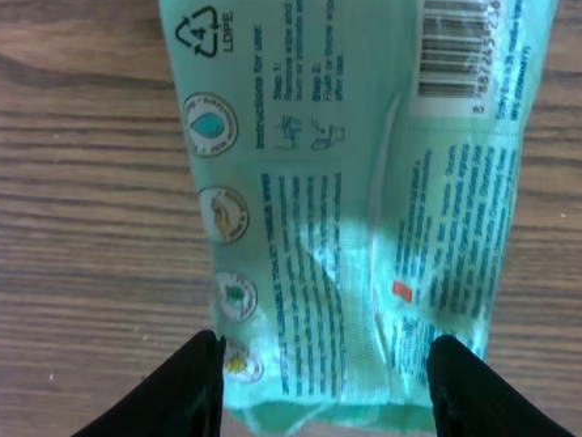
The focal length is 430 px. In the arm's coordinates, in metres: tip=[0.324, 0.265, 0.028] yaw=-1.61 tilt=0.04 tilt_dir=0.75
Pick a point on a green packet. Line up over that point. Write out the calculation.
Green packet: at (328, 138)
Spot straight below the gripper: (336, 350)
Gap right in the picture ≈ -0.002 m
Gap up in the picture ≈ 0.048 m
Picture right, in the arm's axes = (cos(yaw), sin(yaw)) = (cos(-1.61), sin(-1.61)) = (-0.039, -0.999)
Picture up, in the arm's axes = (-sin(yaw), cos(yaw)) = (0.999, -0.039)
Move = gap right × picture right + gap up × picture up = -0.002 × (-0.039, -0.999) + 0.048 × (0.999, -0.039) = (0.048, 0.000) m
Target = tip + move = (0.324, 0.265) + (0.048, 0.000) = (0.372, 0.265) m
Distance to move = √(0.048² + 0.000²) = 0.048 m
Lined up before moving (within 0.02 m)? 0.048 ≥ 0.02, so no
